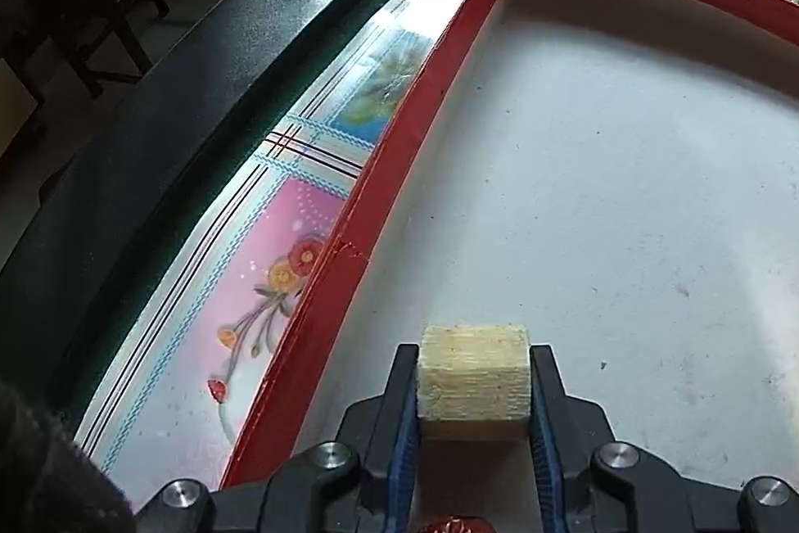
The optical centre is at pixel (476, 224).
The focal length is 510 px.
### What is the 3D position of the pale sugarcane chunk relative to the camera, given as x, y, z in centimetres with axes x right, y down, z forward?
(0.0, 3.0, 9.8)

